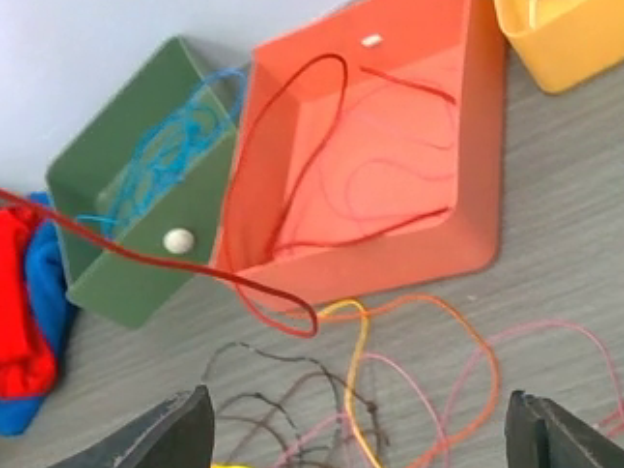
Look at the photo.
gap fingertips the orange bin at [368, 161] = 419 mm.
